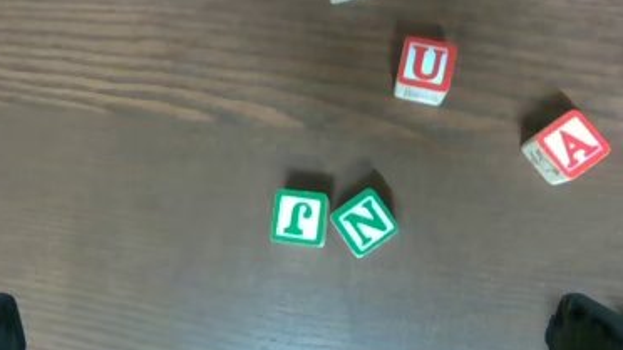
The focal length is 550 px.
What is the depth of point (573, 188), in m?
0.324
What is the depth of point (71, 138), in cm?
37.8
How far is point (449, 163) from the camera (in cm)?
33.7
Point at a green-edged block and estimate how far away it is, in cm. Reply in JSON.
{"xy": [364, 220], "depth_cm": 30.9}
